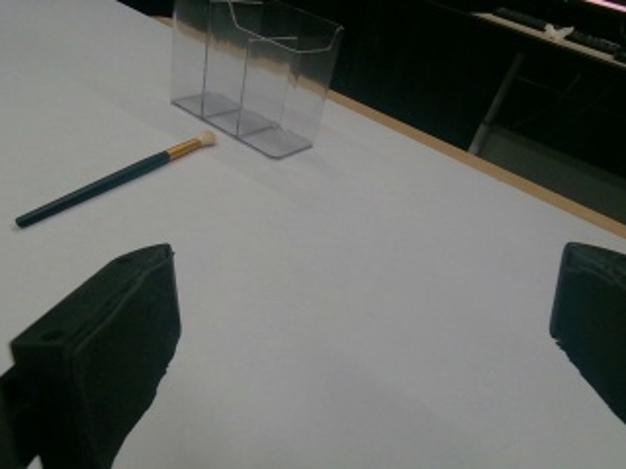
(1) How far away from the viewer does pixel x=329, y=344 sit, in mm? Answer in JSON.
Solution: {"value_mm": 203}
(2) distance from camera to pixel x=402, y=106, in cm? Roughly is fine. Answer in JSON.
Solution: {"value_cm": 183}
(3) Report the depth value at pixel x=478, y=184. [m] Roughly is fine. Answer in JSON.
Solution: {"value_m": 0.40}
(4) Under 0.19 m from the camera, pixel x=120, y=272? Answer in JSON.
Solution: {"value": true}
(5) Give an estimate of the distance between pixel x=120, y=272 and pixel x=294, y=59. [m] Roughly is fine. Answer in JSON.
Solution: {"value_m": 0.25}
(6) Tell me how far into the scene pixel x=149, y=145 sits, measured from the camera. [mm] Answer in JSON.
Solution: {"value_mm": 314}
